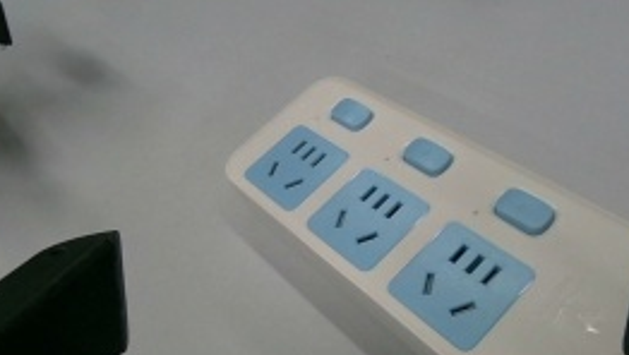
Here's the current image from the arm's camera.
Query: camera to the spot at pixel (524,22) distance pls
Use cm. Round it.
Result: 27cm
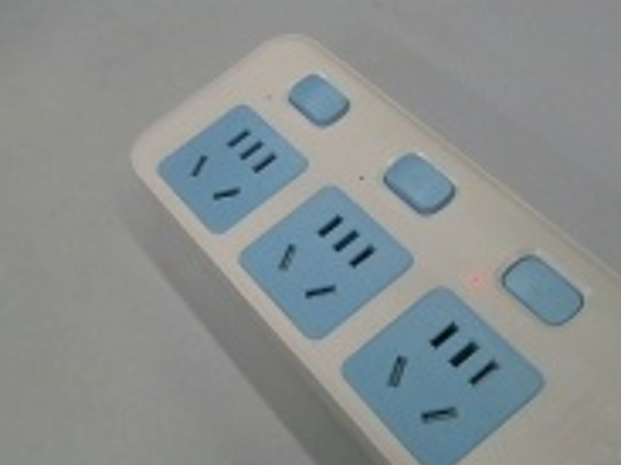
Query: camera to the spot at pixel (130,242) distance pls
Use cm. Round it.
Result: 24cm
